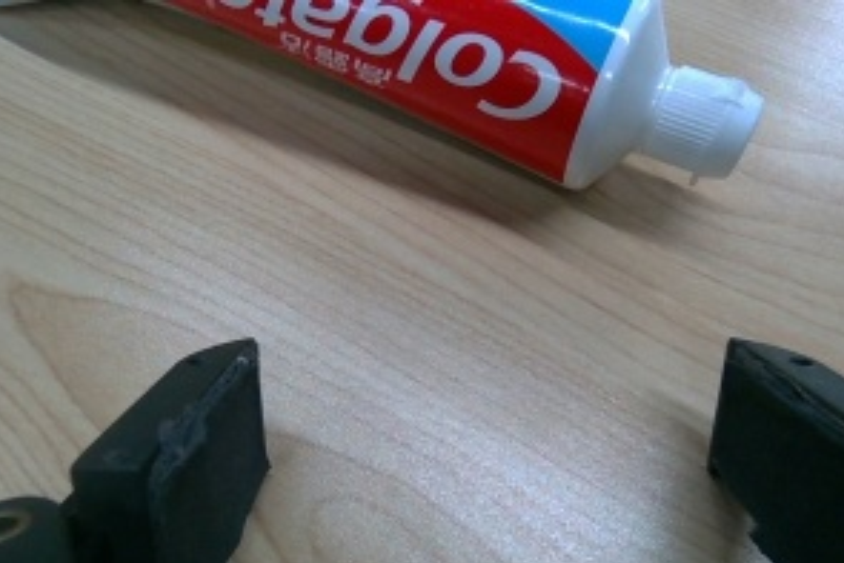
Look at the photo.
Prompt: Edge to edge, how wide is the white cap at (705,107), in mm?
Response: 17

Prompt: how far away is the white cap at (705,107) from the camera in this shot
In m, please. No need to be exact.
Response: 0.11

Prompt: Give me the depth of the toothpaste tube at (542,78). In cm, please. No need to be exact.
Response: 11

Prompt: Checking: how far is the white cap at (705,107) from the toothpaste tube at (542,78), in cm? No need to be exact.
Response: 3

